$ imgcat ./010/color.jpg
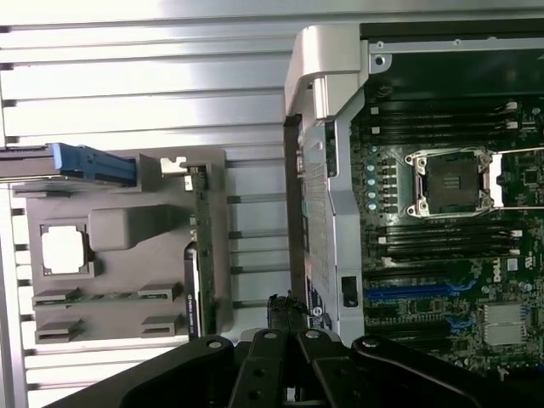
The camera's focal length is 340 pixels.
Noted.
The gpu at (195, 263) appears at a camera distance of 11.6 inches.
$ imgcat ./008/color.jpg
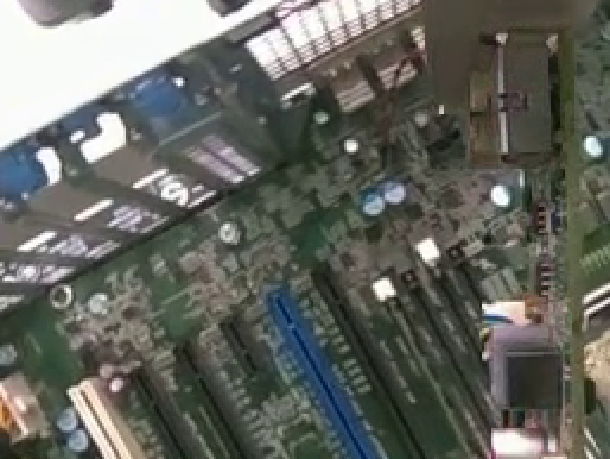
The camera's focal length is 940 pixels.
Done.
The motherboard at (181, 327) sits 14.9 inches from the camera.
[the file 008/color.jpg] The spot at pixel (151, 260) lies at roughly 15.1 inches from the camera.
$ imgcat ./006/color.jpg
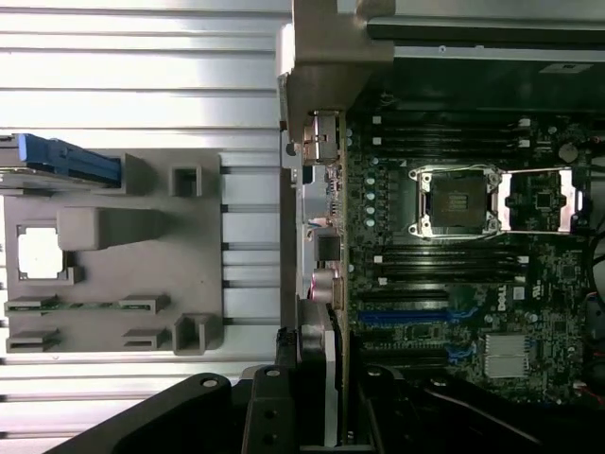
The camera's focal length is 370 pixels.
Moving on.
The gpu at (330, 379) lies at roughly 4.4 inches from the camera.
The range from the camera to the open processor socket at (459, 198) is 14.8 inches.
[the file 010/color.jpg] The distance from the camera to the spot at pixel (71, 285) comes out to 14.4 inches.
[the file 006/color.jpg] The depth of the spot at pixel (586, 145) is 15.0 inches.
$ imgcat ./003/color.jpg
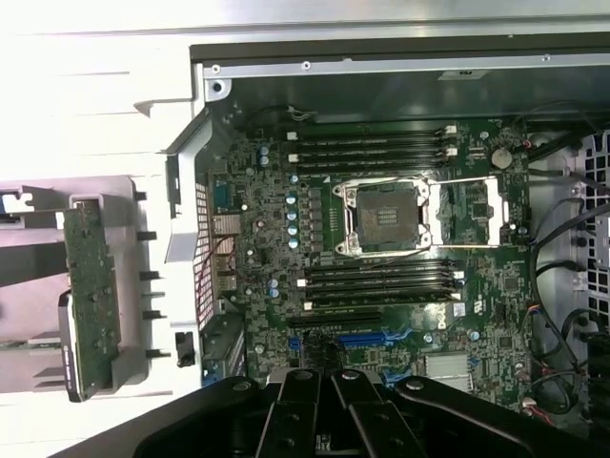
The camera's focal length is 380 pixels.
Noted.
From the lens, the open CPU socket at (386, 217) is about 14.1 inches away.
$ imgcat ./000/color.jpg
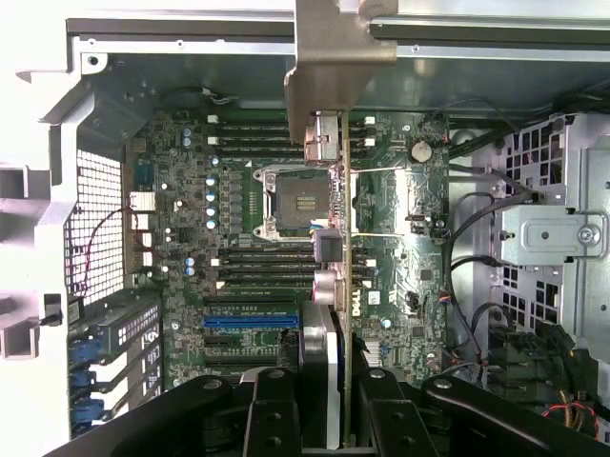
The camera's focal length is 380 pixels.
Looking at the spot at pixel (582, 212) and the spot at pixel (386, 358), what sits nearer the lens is the spot at pixel (582, 212).
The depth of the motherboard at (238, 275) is 14.5 inches.
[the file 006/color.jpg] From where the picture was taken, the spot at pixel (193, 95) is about 15.1 inches away.
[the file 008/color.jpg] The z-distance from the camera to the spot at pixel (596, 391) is 13.9 inches.
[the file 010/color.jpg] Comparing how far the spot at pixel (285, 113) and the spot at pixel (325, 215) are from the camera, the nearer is the spot at pixel (325, 215).
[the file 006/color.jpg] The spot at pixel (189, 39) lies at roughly 15.1 inches from the camera.
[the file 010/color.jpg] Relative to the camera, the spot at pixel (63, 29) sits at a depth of 14.4 inches.
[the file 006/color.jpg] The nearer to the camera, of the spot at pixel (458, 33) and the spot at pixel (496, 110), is the spot at pixel (458, 33).
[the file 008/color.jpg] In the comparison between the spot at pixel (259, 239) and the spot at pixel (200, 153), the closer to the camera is the spot at pixel (200, 153).
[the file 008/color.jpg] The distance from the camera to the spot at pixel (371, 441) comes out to 14.3 inches.
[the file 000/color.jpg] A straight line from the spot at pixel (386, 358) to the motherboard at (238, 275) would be 6.7 inches long.
